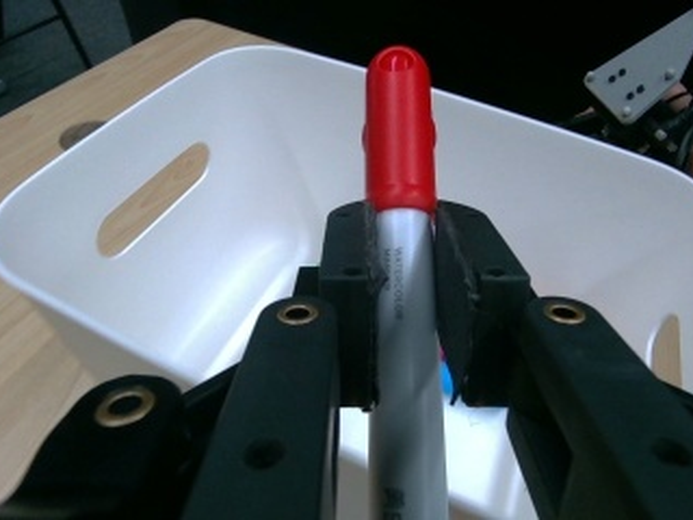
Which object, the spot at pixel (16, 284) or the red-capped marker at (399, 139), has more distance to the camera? the spot at pixel (16, 284)
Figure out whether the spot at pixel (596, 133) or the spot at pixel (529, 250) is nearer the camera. the spot at pixel (529, 250)
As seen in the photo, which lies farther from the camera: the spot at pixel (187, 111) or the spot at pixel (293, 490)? the spot at pixel (187, 111)
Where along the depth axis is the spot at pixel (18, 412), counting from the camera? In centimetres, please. approx. 27.1 cm
